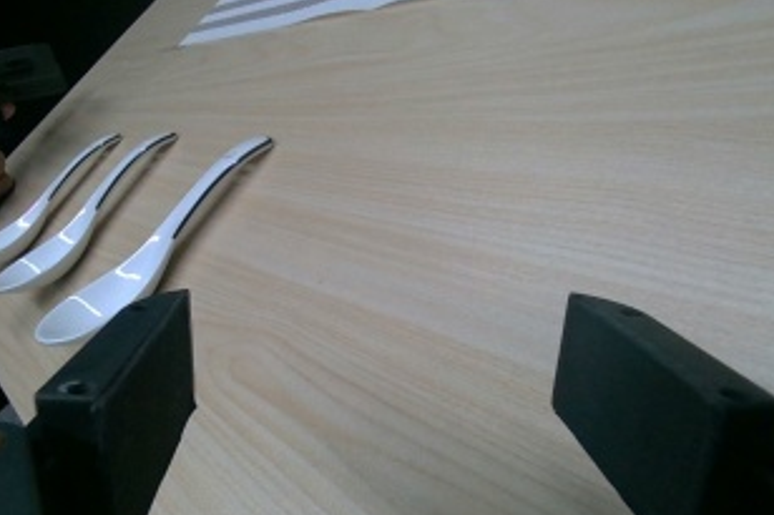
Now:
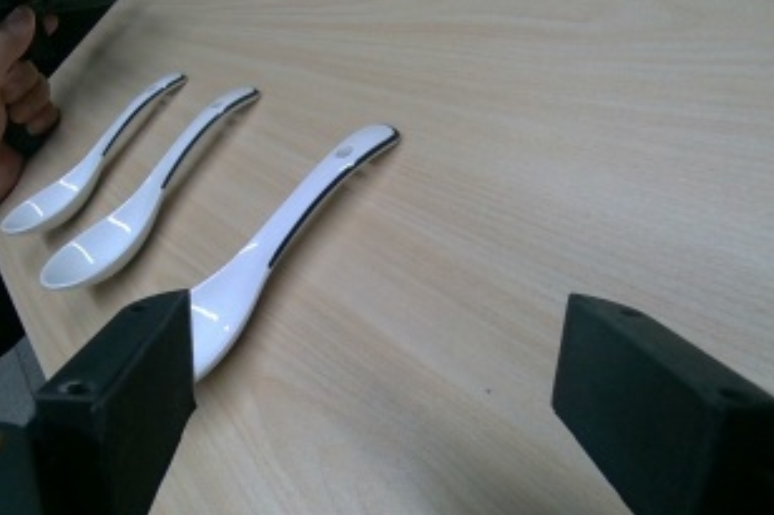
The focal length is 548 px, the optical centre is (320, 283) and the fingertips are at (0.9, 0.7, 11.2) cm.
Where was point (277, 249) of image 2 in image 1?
[177, 229]
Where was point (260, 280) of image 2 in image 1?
[164, 253]
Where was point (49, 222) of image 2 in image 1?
[0, 254]
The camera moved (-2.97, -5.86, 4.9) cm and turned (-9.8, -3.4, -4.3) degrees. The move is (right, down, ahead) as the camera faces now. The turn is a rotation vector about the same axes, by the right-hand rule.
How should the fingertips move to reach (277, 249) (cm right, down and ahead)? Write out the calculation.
Same point in image 1: (177, 229)
Lens distortion: small
Corrected for the turn = (177, 229) rotated by (9.8, 3.4, 4.3) degrees = (215, 124)
Shift in y = 124 − 249 = -125 px
Pixels from centre = 124 − 283 = -159 px
Depth = (focal length × move down − pixels from centre × move ahead) ÷ shift = (548 × (-5.86) − (-159) × 4.9) ÷ (-125) = (-3211.28 − (-779.1)) ÷ (-125) = -2432.18 ÷ (-125) = 19.5 cm
Right of the camera = (x − centre x) × depth ÷ focal length = (277 − 320) × 19.5 ÷ 548 = -1.5 cm
Down from the camera = (y − centre y) × depth ÷ focal length = (249 − 283) × 19.5 ÷ 548 = -1.2 cm
Offset = (right, down, depth) − fingertips = (-1.5, -1.2, 19.5) − (0.9, 0.7, 11.2) = (-2.4, -1.9, 8.3) cm
If I closed now, would that point be between the fingertips? no
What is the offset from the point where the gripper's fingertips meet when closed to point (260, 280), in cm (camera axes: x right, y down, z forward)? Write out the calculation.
Same point in image 1: (164, 253)
Lens distortion: small
Corrected for the turn = (164, 253) rotated by (9.8, 3.4, 4.3) degrees = (201, 148)
Shift in y = 148 − 280 = -132 px
Pixels from centre = 148 − 283 = -135 px
Depth = (focal length × move down − pixels from centre × move ahead) ÷ shift = (548 × (-5.86) − (-135) × 4.9) ÷ (-132) = (-3211.28 − (-661.5)) ÷ (-132) = -2549.78 ÷ (-132) = 19.3 cm
Right of the camera = (x − centre x) × depth ÷ focal length = (260 − 320) × 19.3 ÷ 548 = -2.1 cm
Down from the camera = (y − centre y) × depth ÷ focal length = (280 − 283) × 19.3 ÷ 548 = -0.1 cm
Offset = (right, down, depth) − fingertips = (-2.1, -0.1, 19.3) − (0.9, 0.7, 11.2) = (-3.0, -0.8, 8.1) cm
If I closed now, would that point be between the fingertips? no
